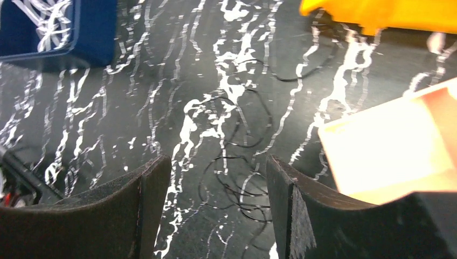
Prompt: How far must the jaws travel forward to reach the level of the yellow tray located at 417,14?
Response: 8.0 centimeters

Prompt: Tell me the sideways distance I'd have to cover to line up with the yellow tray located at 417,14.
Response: Right 13.9 centimeters

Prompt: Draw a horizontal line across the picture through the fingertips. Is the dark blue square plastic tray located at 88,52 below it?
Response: No

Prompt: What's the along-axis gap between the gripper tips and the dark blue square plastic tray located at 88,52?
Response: 17.8 centimeters

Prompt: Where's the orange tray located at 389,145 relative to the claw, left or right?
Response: Right

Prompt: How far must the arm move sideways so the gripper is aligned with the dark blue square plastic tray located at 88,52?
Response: Left 16.4 centimeters

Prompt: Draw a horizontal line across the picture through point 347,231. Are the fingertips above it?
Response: Yes

